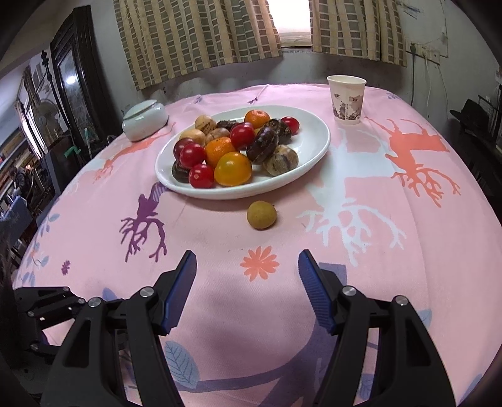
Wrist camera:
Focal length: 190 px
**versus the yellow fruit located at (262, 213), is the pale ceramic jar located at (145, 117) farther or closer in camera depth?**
Farther

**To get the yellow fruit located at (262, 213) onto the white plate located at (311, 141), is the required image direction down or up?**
Up

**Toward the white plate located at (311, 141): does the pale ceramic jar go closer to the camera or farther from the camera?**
Closer

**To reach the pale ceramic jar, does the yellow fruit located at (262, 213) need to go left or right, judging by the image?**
Left

